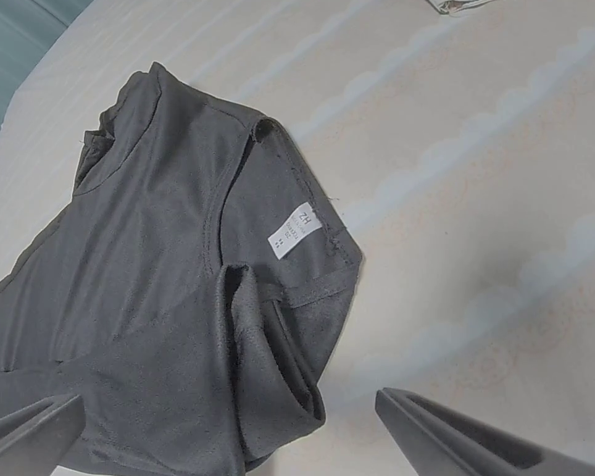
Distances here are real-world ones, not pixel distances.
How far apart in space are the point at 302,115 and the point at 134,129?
16.8cm

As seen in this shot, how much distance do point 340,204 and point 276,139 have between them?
0.064 metres

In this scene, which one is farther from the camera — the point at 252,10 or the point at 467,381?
the point at 252,10

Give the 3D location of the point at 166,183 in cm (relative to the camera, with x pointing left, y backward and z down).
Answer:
(9.9, -22.9, -4.2)

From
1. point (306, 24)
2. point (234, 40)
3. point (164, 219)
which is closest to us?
point (164, 219)

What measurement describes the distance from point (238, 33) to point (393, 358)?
0.317 m

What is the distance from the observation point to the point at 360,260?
0.524 feet

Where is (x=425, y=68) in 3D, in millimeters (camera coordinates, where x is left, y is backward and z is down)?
(-85, -190, -105)

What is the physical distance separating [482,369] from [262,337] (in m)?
0.096

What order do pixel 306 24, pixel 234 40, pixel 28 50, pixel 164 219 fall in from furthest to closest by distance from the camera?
pixel 28 50
pixel 234 40
pixel 306 24
pixel 164 219

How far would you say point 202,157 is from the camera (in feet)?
0.737

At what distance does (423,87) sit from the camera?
187mm

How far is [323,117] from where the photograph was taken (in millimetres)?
208

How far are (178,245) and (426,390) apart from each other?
170 mm

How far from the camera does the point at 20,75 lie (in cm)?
108.0

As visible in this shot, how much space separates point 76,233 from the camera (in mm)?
267

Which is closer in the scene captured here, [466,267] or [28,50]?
[466,267]

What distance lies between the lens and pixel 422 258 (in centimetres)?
15.3

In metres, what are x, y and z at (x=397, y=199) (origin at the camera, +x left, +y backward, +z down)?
(-0.053, -0.169, -0.020)

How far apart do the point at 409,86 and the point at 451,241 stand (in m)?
0.103

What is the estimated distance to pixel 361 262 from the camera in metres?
0.164

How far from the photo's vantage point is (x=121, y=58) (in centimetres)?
40.8
